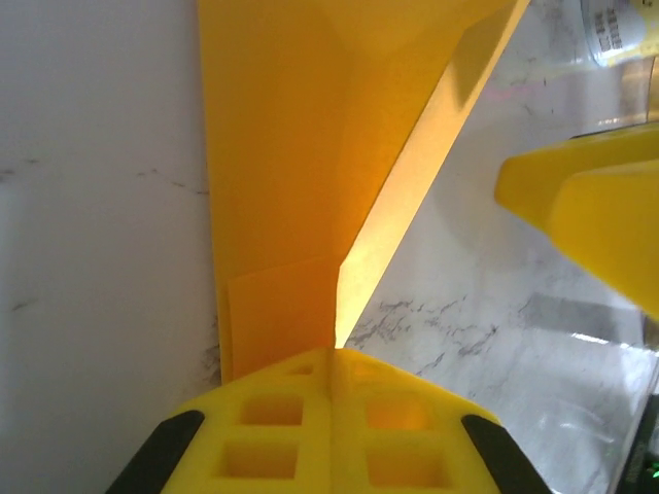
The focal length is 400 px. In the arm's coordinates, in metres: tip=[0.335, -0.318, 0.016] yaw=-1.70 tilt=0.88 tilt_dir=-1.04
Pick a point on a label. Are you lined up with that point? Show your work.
Label: at (617, 29)
Where the gripper would land, going straight down: (320, 366)
Gap right in the image ≈ 0.190 m
Gap up in the image ≈ 0.142 m
Image right, in the arm's axes = (cos(yaw), sin(yaw)) = (cos(-1.70), sin(-1.70)) = (-0.129, -0.992)
Image up, in the arm's axes = (-sin(yaw), cos(yaw)) = (0.992, -0.129)
Move = gap right · image right + gap up · image up = 0.190 · (-0.129, -0.992) + 0.142 · (0.992, -0.129) = (0.116, -0.207) m
New position = tip + move = (0.335, -0.318) + (0.116, -0.207) = (0.451, -0.525) m
Length of the move = √(0.116² + (-0.207)²) = 0.237 m
Lined up (within 0.02 m)? 0.237 ≥ 0.02, so no
